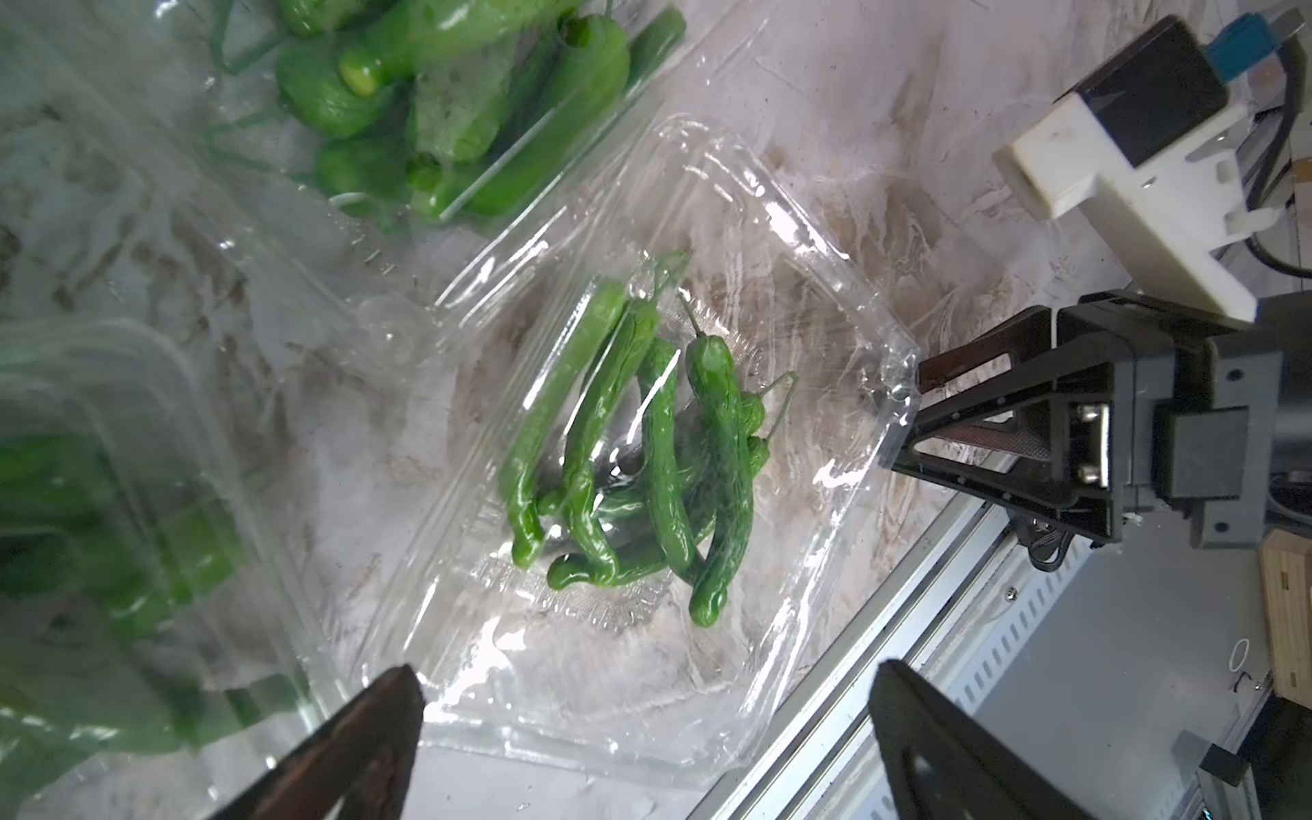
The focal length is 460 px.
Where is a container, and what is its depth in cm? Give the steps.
Location: (581, 676)
Opposite edges: (563, 766), (756, 158)
Span in pixels = sqrt((756 - 563)^2 + (766 - 158)^2) = 638 px
True span ≈ 26.9 cm
Distance = focal length * true span / span in pixels = 460 * 26.9 / 638 = 19.4 cm
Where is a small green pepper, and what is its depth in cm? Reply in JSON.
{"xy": [330, 109], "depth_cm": 12.1}
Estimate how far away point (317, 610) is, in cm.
16.3
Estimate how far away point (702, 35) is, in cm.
19.0
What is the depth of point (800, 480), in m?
0.238
